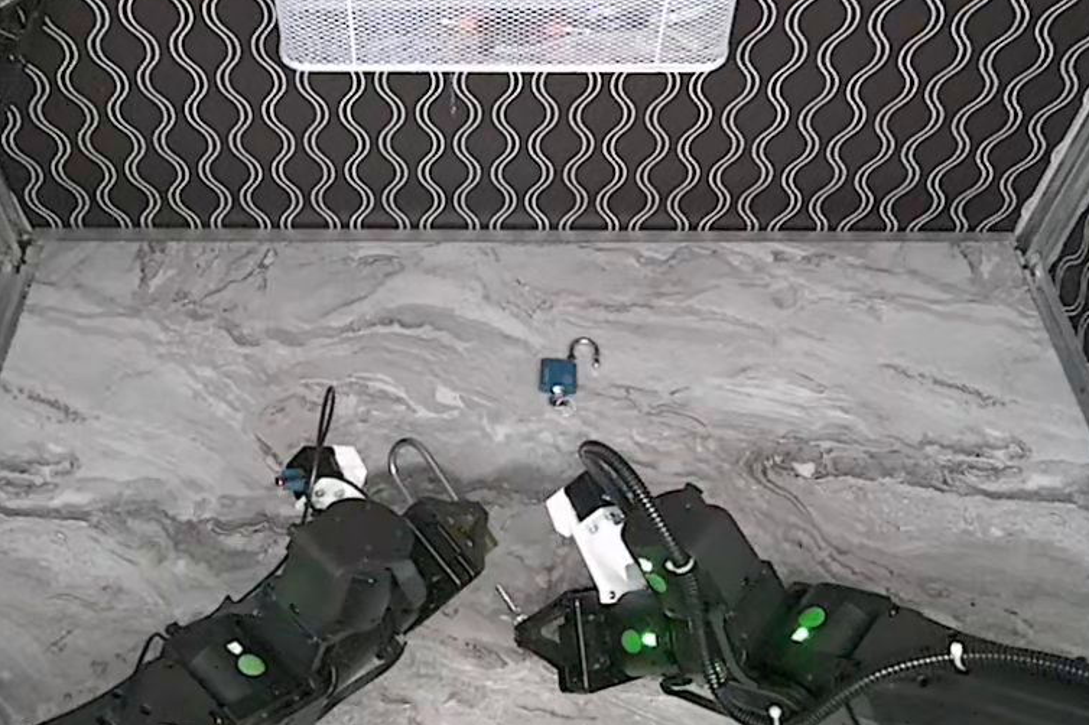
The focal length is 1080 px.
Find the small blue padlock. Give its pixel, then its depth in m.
(558, 379), 1.090 m
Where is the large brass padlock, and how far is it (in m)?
(390, 477), 1.057 m
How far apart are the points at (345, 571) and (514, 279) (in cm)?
62.9
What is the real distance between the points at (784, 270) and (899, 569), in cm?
37.0
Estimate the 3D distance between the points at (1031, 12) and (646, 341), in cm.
49.2
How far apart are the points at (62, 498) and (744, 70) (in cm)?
79.9
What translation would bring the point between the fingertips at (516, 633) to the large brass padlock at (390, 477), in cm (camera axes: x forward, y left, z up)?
24.1, 11.3, 9.0
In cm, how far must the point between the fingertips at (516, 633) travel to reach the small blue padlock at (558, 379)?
33.5
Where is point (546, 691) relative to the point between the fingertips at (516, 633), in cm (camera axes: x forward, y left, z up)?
8.8, -2.9, -7.2
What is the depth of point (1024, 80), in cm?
110.8
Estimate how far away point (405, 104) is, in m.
1.147
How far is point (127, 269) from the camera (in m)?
1.206
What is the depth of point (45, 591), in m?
0.963
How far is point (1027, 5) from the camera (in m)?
1.043
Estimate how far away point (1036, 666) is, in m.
0.535
